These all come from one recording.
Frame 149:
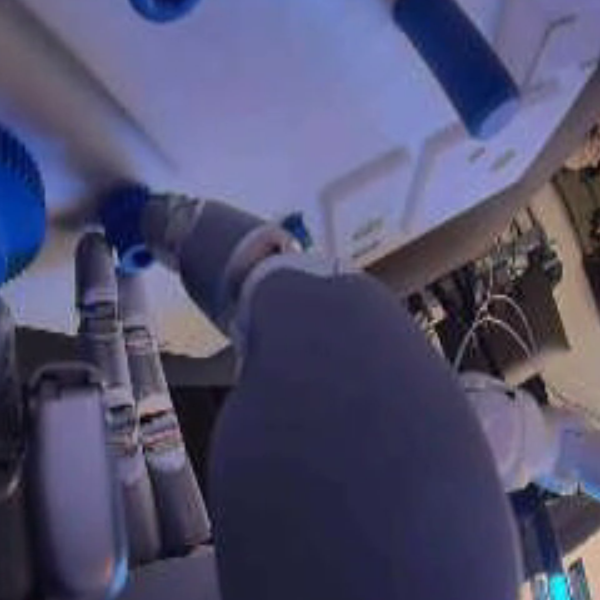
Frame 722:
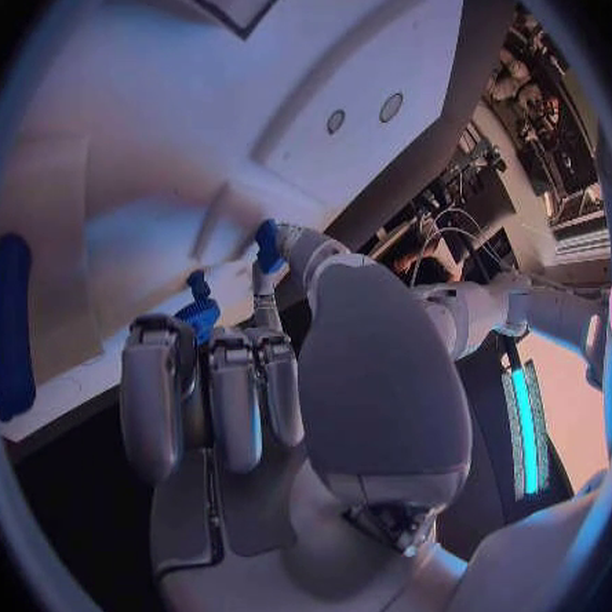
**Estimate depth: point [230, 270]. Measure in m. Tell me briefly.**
I'd say 0.160 meters.

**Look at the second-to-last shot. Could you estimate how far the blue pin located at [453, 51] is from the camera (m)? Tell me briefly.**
Estimated at 0.074 meters.

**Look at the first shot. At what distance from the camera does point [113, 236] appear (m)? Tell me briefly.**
Close to 0.104 meters.

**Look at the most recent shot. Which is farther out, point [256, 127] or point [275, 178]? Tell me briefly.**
It would be point [275, 178].

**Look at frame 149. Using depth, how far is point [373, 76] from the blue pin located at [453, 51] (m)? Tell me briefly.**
About 0.043 meters.

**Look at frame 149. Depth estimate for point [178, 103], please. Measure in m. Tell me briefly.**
0.082 meters, roughly.

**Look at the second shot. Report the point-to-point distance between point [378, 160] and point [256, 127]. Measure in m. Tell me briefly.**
0.138 meters

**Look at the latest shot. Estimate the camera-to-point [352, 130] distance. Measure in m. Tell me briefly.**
I'd say 0.097 meters.

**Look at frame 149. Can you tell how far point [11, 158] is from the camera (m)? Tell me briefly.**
Roughly 0.063 meters.

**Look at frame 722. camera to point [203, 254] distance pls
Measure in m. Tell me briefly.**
Roughly 0.107 meters.

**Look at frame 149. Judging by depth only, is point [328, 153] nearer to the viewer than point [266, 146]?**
nope

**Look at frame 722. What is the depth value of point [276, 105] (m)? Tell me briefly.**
I'd say 0.065 meters.

